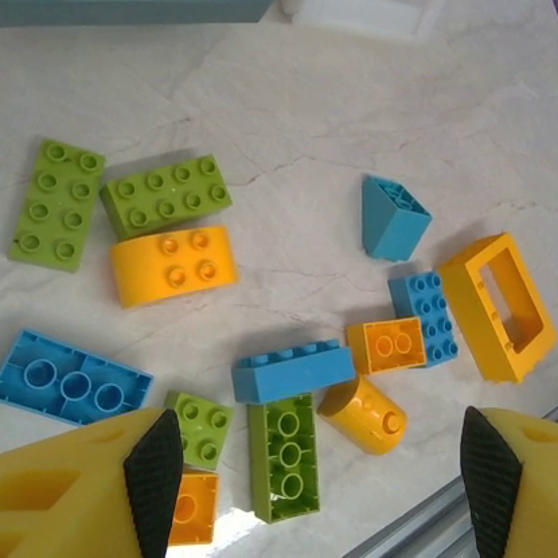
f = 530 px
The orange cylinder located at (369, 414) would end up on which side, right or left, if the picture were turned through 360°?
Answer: right
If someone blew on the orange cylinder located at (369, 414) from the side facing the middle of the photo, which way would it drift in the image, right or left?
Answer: right
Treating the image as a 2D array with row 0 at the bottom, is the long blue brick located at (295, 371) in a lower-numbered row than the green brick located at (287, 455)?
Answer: no
